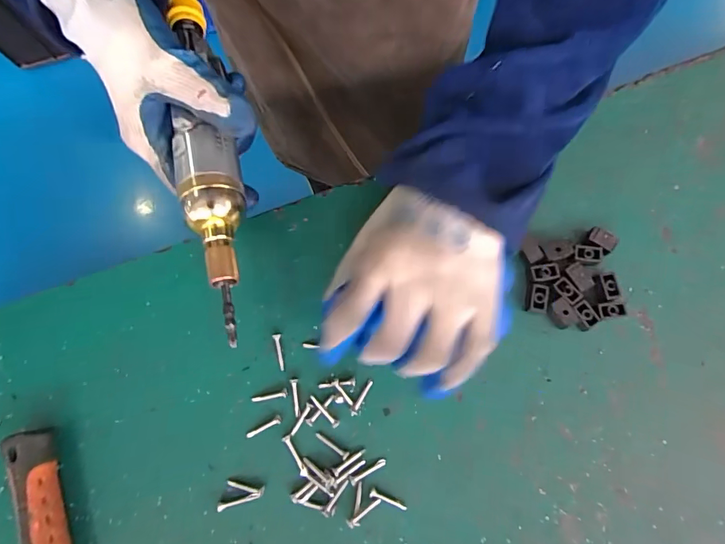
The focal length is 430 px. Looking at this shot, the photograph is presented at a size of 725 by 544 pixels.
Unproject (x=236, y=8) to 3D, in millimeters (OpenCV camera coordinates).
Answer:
(-139, -290, 481)

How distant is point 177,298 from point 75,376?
0.275 feet

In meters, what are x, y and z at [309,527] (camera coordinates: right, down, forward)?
(-0.033, 0.159, 0.271)

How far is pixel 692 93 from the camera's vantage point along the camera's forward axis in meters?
0.335

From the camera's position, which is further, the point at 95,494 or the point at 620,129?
the point at 620,129

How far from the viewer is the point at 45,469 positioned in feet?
0.882

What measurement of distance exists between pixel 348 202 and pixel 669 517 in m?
0.288

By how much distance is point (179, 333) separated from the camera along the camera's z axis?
1.000 ft

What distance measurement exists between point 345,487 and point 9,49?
5.256 ft

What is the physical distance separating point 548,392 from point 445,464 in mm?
82

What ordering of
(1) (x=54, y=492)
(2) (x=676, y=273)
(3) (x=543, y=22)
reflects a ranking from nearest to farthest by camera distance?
(3) (x=543, y=22)
(1) (x=54, y=492)
(2) (x=676, y=273)

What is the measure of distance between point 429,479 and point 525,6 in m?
0.284

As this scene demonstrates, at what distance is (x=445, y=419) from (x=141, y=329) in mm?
218

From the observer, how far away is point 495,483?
0.896ft

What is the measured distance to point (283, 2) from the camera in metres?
0.471

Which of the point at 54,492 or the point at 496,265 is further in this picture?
the point at 54,492

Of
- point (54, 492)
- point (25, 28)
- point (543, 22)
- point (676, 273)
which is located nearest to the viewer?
point (543, 22)

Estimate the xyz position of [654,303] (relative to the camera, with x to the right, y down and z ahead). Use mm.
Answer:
(201, 22, 297)

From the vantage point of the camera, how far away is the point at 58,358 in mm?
302

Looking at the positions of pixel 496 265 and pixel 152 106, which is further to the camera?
pixel 152 106

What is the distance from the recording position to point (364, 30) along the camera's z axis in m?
0.491

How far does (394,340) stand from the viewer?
0.737ft

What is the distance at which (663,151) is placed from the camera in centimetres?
32.0
